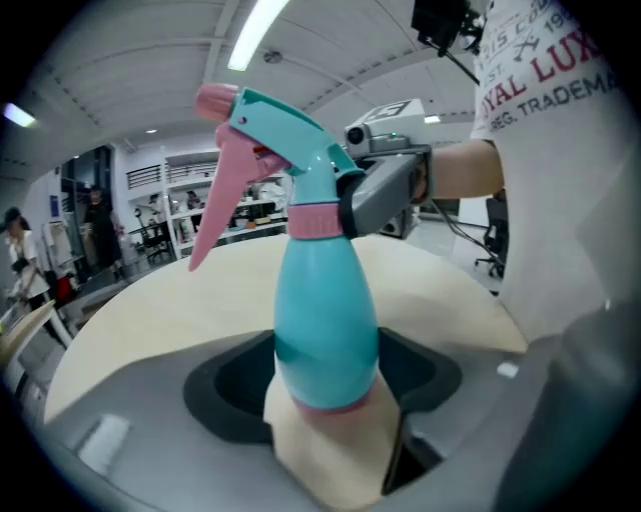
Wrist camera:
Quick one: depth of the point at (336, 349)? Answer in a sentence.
That's 2.5 inches.
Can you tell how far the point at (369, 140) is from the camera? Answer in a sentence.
It's roughly 4.9 inches from the lens.
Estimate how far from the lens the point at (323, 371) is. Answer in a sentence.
It's about 2.6 inches away.
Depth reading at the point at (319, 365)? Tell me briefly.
Estimated at 2.6 inches.
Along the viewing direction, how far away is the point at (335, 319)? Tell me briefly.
2.5 inches from the camera.
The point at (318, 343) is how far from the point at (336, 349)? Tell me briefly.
0.3 inches or so.
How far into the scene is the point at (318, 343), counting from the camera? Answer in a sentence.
I'd estimate 2.5 inches.
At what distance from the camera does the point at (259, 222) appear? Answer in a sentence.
It's 98.6 inches away.
